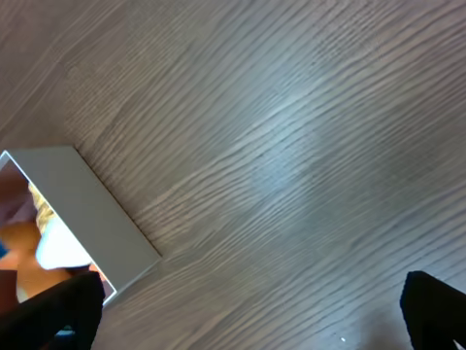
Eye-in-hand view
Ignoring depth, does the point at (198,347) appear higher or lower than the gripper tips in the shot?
The point at (198,347) is lower in the shot.
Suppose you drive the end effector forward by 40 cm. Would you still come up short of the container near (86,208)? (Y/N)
N
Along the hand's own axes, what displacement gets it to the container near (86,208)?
You'd move 7.5 in left, 4.7 in down and 9.6 in forward.
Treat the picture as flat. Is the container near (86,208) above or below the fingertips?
In the picture, the container near (86,208) is above the fingertips.
